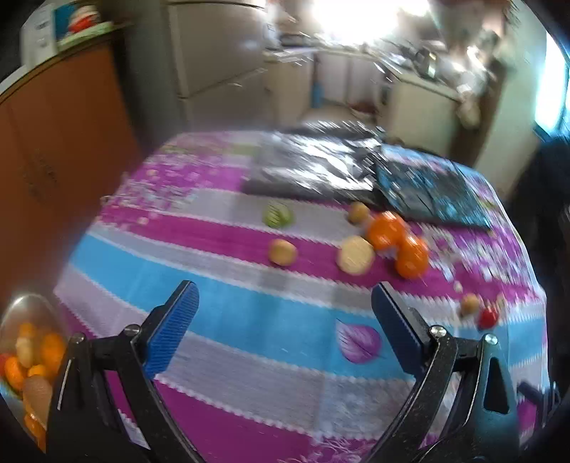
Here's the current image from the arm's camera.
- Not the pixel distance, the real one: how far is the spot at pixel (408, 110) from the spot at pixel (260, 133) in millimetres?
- 1235 mm
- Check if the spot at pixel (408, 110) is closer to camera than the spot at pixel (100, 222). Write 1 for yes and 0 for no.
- 0
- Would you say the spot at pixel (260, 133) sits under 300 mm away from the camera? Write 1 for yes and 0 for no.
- 0
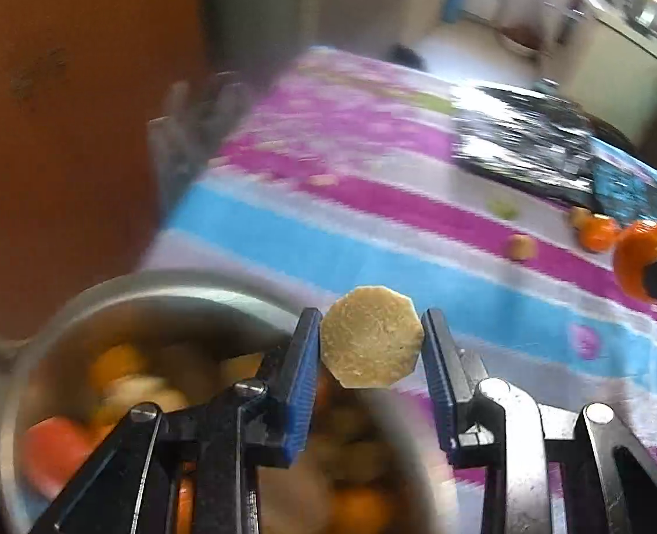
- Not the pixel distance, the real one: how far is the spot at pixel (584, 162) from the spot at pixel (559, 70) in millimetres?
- 1503 mm
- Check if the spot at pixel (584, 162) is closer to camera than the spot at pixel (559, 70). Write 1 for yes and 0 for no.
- 1
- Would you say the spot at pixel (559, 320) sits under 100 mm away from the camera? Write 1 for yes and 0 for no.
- 0
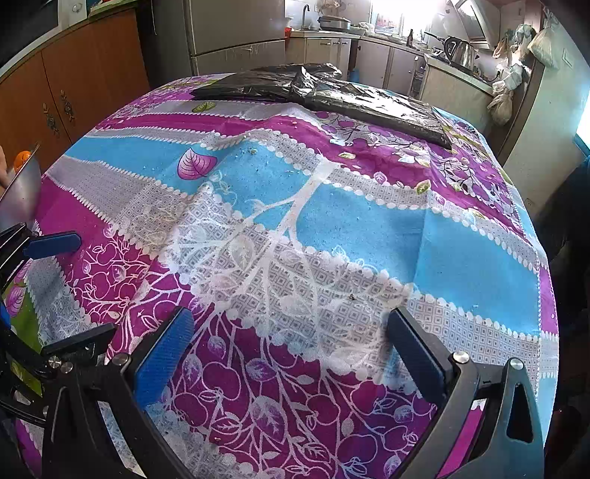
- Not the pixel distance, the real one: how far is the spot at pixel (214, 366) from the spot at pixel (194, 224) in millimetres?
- 83 mm
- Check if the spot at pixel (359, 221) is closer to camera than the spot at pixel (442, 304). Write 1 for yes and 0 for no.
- 0
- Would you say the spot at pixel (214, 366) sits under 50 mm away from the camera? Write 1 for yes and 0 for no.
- 0
